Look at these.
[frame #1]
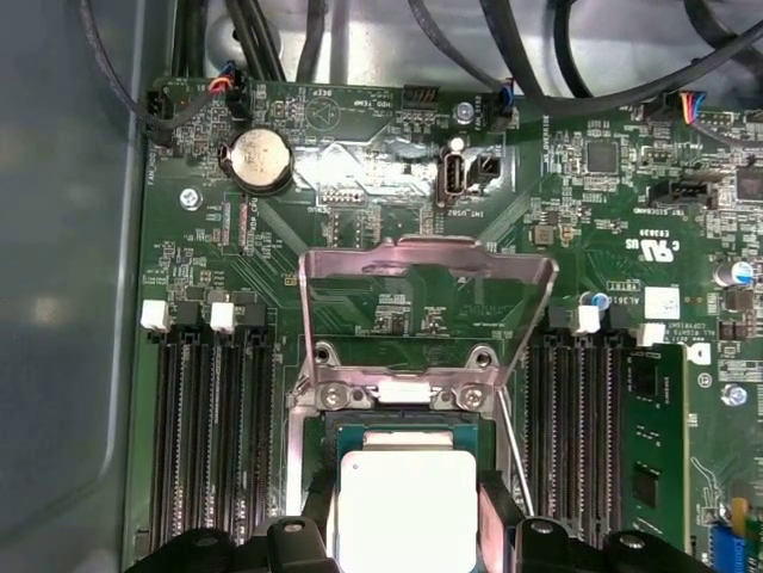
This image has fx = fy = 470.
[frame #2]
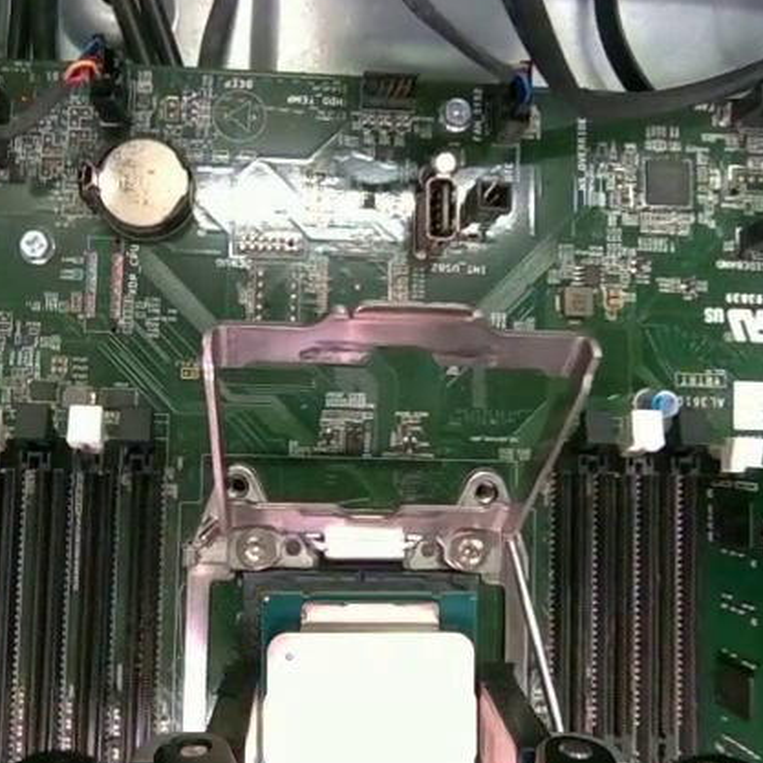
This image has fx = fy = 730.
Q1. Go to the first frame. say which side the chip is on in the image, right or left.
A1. right

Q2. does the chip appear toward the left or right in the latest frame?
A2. right

